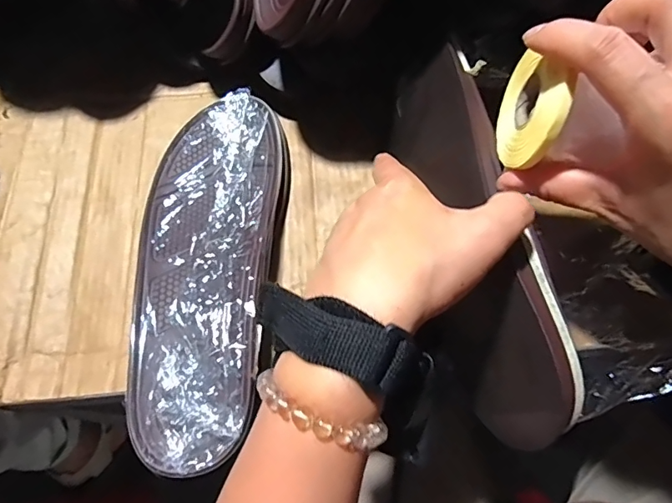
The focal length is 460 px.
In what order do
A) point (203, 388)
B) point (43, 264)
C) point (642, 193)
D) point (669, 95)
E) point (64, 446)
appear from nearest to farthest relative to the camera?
1. point (669, 95)
2. point (642, 193)
3. point (203, 388)
4. point (43, 264)
5. point (64, 446)

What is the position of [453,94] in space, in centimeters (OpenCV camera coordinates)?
(7.1, -9.5, 27.8)

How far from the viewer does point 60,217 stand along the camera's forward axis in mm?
360

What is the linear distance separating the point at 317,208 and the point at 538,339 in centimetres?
18.9

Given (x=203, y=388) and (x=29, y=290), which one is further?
(x=29, y=290)

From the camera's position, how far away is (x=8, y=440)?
1.927 ft

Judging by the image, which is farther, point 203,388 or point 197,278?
point 197,278

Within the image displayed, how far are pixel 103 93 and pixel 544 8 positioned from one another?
36.1 cm

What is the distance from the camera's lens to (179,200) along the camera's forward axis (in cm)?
35.1

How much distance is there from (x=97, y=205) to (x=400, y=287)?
283mm

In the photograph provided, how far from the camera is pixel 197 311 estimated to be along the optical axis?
29.9 cm

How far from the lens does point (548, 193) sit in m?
0.24

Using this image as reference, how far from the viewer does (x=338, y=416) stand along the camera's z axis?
17.9cm

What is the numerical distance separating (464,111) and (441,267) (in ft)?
0.39

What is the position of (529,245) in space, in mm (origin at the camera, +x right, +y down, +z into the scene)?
(105, -3, 252)

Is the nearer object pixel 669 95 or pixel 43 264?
pixel 669 95

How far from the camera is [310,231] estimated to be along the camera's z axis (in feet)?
1.16

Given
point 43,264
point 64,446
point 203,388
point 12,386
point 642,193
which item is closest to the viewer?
point 642,193

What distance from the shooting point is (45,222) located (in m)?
0.36

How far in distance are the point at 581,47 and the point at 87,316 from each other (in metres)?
0.34

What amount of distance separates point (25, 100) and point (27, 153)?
59 mm

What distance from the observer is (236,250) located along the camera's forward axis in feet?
1.04

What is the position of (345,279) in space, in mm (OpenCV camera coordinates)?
(4, 12, 197)
